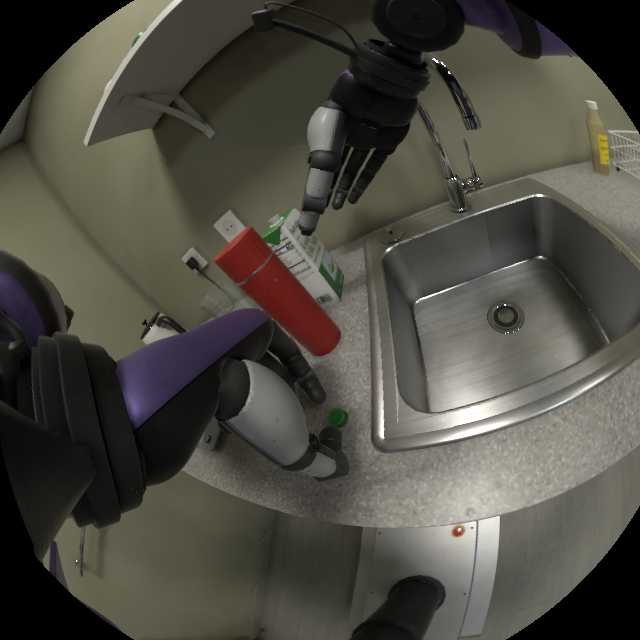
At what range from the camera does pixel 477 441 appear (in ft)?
0.537

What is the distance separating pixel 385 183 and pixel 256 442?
1.872ft

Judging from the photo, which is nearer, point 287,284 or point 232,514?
point 287,284

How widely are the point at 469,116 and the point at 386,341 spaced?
13.40 inches

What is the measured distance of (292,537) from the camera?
847 mm

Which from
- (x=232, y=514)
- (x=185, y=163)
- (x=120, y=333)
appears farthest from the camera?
(x=232, y=514)

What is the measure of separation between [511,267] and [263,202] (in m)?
0.682

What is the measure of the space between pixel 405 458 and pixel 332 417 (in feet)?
0.365

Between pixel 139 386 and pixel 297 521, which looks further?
pixel 297 521

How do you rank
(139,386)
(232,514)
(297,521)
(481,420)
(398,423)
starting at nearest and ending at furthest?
(139,386)
(481,420)
(398,423)
(232,514)
(297,521)

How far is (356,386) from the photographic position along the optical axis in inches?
11.81

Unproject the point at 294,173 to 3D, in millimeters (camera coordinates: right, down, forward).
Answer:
(-63, -363, 468)

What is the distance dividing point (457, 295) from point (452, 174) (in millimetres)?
290

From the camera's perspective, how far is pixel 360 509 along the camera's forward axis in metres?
0.182

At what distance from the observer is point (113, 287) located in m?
0.711

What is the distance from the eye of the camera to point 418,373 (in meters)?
0.380

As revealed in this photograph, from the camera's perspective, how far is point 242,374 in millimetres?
121

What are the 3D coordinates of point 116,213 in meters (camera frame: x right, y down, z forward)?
(-0.786, -0.411, 0.533)

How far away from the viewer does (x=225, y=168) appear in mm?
457

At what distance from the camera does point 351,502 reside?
193 millimetres

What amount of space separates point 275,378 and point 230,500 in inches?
49.00

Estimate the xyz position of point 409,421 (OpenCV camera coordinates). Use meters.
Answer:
(0.102, 0.116, 0.223)

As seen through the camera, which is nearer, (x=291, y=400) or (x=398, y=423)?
(x=291, y=400)
